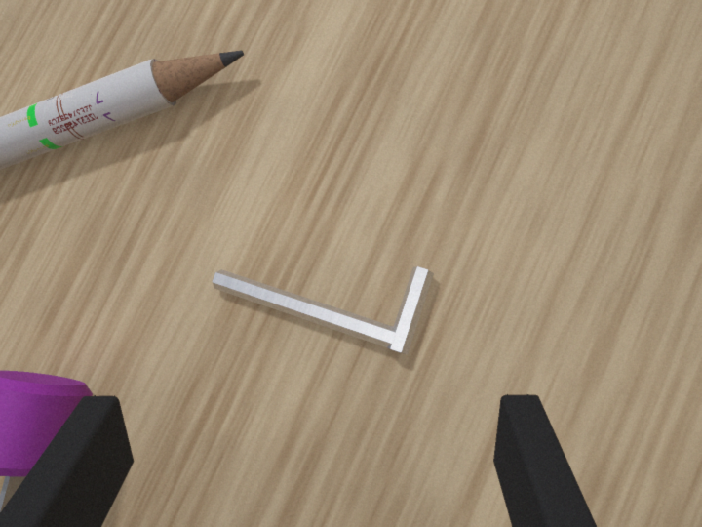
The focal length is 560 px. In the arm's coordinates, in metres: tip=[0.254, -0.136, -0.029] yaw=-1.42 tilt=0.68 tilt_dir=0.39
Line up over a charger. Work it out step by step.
Charger: at (31, 421)
Where the gripper would land if lowered vertically: (370, 410)
Error right in the picture ~ -0.086 m
Error up in the picture ~ -0.002 m
Picture right, in the arm's axes = (cos(yaw), sin(yaw)) = (cos(-1.42), sin(-1.42)) = (0.150, -0.989)
Picture up, in the arm's axes = (-sin(yaw), cos(yaw)) = (0.989, 0.150)
Move = error right * picture right + error up * picture up = -0.086 * (0.150, -0.989) + (-0.002) * (0.989, 0.150) = (-0.015, 0.085) m
Target = tip + move = (0.254, -0.136) + (-0.015, 0.085) = (0.239, -0.051) m
Length of the move = sqrt((-0.015)**2 + 0.085**2) = 0.086 m
Already lined up (within 0.02 m)? 0.086 >= 0.02, so no
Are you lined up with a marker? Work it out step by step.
Marker: at (103, 104)
Where the gripper would land if lowered vertically: (370, 410)
Error right in the picture ~ -0.085 m
Error up in the picture ~ 0.096 m
Picture right, in the arm's axes = (cos(yaw), sin(yaw)) = (cos(-1.42), sin(-1.42)) = (0.150, -0.989)
Picture up, in the arm's axes = (-sin(yaw), cos(yaw)) = (0.989, 0.150)
Move = error right * picture right + error up * picture up = -0.085 * (0.150, -0.989) + 0.096 * (0.989, 0.150) = (0.082, 0.098) m
Target = tip + move = (0.254, -0.136) + (0.082, 0.098) = (0.336, -0.038) m
Length of the move = sqrt(0.082**2 + 0.098**2) = 0.128 m
Lined up (within 0.02 m)? 0.128 >= 0.02, so no
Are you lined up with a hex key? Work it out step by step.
Hex key: at (335, 315)
Where the gripper would land if lowered vertically: (370, 410)
Error right in the picture ~ -0.008 m
Error up in the picture ~ 0.026 m
Picture right, in the arm's axes = (cos(yaw), sin(yaw)) = (cos(-1.42), sin(-1.42)) = (0.150, -0.989)
Picture up, in the arm's axes = (-sin(yaw), cos(yaw)) = (0.989, 0.150)
Move = error right * picture right + error up * picture up = -0.008 * (0.150, -0.989) + 0.026 * (0.989, 0.150) = (0.025, 0.012) m
Target = tip + move = (0.254, -0.136) + (0.025, 0.012) = (0.279, -0.124) m
Length of the move = sqrt(0.025**2 + 0.012**2) = 0.028 m
Lined up (within 0.02 m)? 0.028 >= 0.02, so no
